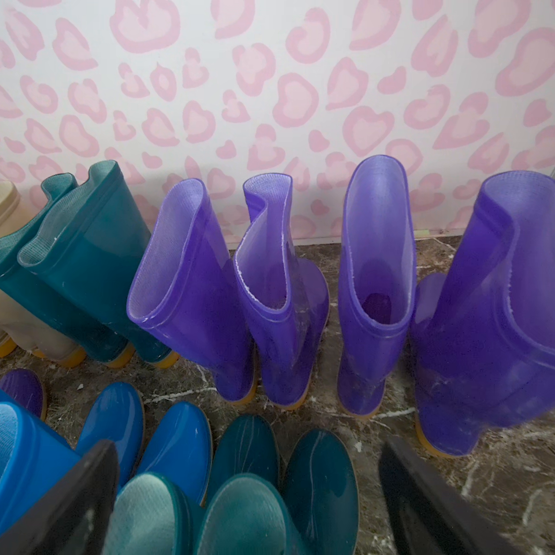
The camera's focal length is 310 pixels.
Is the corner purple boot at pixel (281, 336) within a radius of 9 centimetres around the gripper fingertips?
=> no
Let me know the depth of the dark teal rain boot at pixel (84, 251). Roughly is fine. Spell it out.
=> thirty-four centimetres
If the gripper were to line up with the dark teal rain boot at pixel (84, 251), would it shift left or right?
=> left
